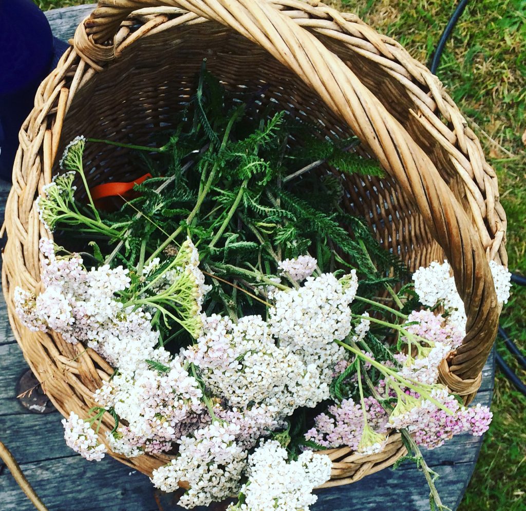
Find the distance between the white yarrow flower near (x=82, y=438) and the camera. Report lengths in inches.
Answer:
Roughly 21.6 in.
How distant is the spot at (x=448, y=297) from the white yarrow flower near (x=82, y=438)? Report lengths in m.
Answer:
About 0.273 m apart.
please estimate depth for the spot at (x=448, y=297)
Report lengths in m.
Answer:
I'd estimate 0.574 m.
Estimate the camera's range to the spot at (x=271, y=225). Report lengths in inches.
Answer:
25.2 in or so.
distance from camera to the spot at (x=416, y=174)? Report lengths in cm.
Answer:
Around 51.5 cm.
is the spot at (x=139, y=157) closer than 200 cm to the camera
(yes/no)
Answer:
Yes
